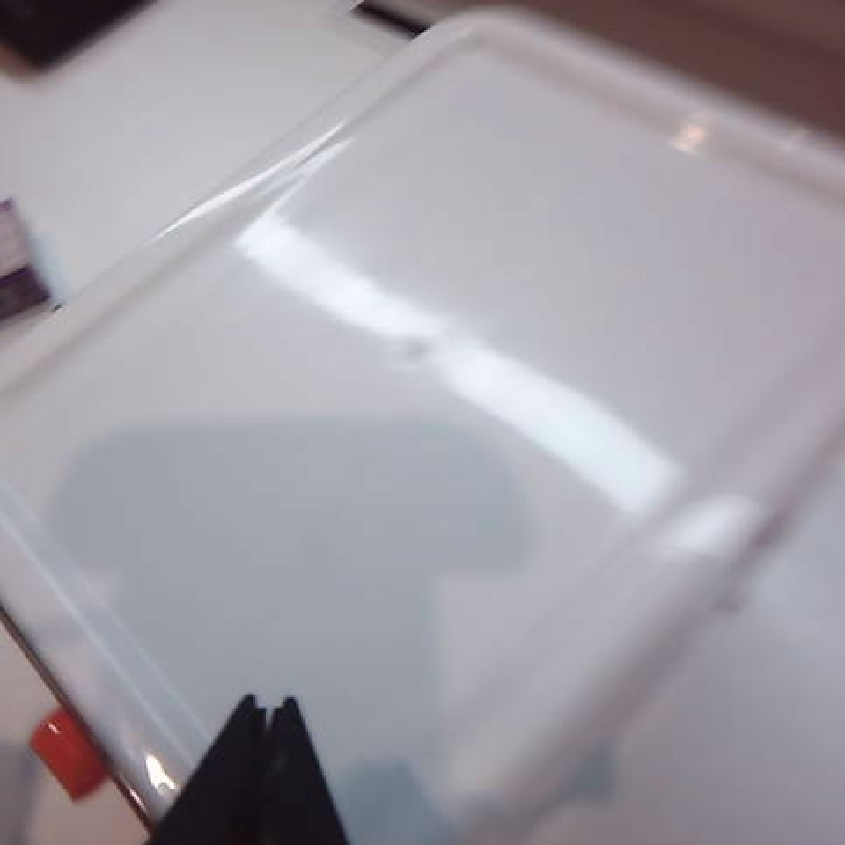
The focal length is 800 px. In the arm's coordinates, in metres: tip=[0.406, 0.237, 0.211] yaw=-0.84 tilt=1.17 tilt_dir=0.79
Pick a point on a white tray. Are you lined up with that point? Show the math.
White tray: pixel (412, 448)
Spot straight below the gripper: (298, 765)
Error right in the image ~ 0.017 m
Error up in the image ~ 0.048 m
Image right, in the arm's axes = (cos(yaw), sin(yaw)) = (cos(-0.84), sin(-0.84)) = (0.667, -0.745)
Image up, in the arm's axes = (-sin(yaw), cos(yaw)) = (0.745, 0.667)
Move = error right * image right + error up * image up = 0.017 * (0.667, -0.745) + 0.048 * (0.745, 0.667) = (0.047, 0.019) m
Target = tip + move = (0.406, 0.237) + (0.047, 0.019) = (0.453, 0.256) m
Distance to move = sqrt(0.047**2 + 0.019**2) = 0.051 m
Lined up (within 0.02 m)? 0.051 >= 0.02, so no
